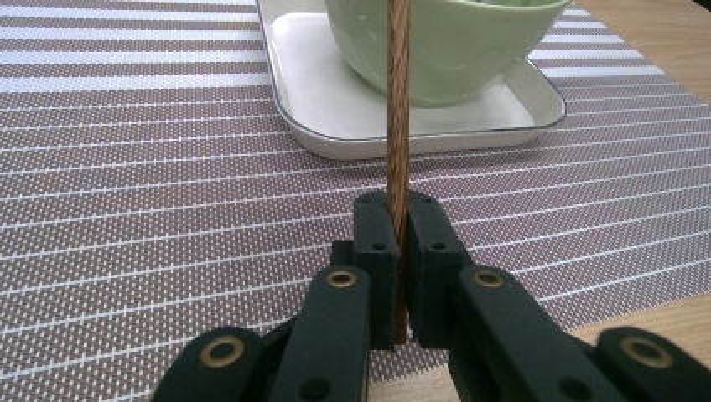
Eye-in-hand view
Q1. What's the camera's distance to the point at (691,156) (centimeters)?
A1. 21.3

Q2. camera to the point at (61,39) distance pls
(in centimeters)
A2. 19.1

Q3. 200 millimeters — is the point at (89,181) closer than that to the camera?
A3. yes

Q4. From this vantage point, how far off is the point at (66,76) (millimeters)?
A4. 174

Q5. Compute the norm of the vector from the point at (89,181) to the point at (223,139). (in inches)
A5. 2.1

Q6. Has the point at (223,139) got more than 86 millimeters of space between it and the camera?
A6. yes

